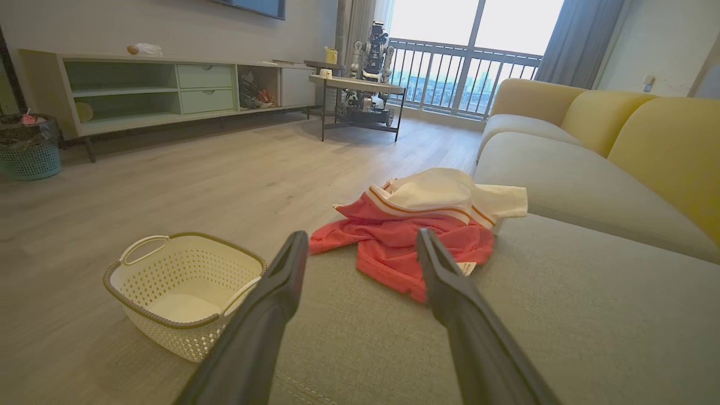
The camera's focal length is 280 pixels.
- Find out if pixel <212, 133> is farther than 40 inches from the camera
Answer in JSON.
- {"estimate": true}
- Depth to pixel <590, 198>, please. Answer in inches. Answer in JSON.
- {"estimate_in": 27.3}
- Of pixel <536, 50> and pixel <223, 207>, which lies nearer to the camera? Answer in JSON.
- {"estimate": "pixel <223, 207>"}
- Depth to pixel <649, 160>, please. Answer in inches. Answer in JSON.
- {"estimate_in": 41.2}
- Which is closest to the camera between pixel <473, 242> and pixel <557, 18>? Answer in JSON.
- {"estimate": "pixel <473, 242>"}
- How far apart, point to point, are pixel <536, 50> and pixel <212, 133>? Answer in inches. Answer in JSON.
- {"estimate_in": 145.4}
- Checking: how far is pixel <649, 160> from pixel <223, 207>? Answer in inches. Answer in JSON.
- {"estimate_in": 68.8}
